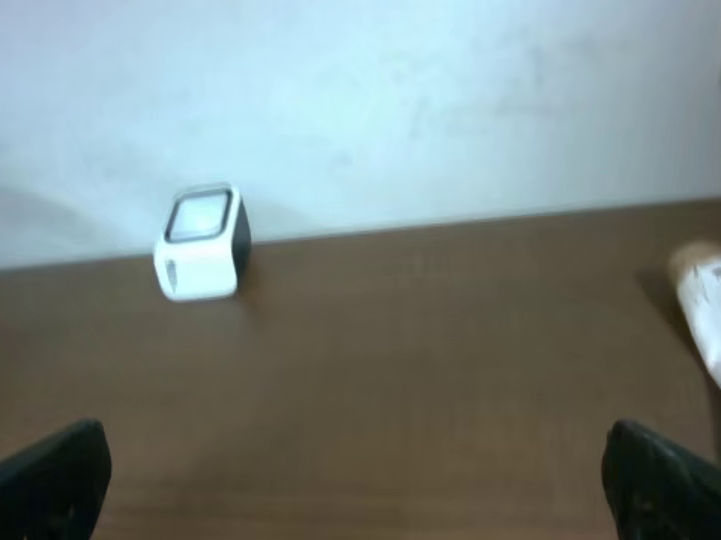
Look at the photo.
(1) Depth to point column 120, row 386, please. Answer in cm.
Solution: Estimated at 42.9 cm.
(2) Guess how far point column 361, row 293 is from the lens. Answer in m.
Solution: Close to 0.507 m.
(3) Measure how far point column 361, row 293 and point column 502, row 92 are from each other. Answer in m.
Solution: About 0.277 m.
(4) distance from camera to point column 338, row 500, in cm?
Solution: Maybe 30.1 cm.
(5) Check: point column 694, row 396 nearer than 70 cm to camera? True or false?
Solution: true
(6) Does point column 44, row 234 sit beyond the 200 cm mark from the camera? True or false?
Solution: false
